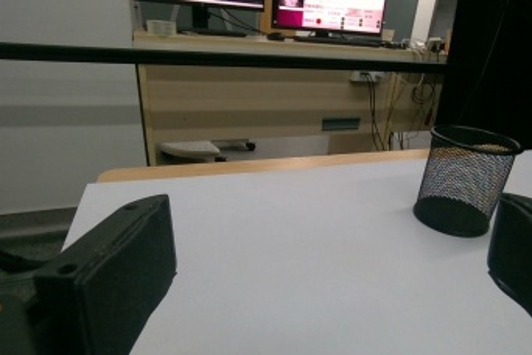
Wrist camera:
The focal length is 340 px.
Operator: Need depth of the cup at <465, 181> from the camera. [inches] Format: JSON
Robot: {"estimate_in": 13.2}
